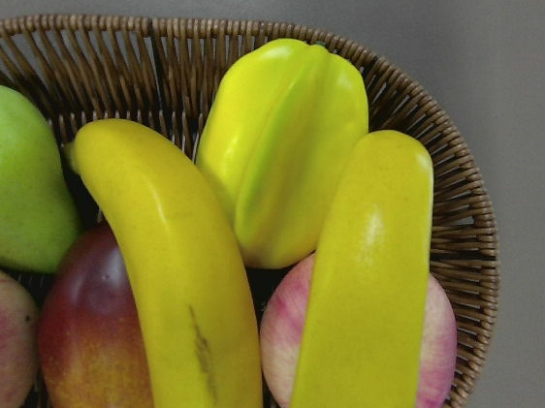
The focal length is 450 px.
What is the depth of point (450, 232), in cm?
22.7
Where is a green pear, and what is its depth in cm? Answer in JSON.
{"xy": [40, 216], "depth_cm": 19.3}
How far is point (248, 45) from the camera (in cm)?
21.2
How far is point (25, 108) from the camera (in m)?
0.19
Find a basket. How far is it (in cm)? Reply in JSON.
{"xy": [151, 72], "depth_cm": 22.3}
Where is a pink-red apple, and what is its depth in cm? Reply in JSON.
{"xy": [283, 319], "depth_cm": 17.8}
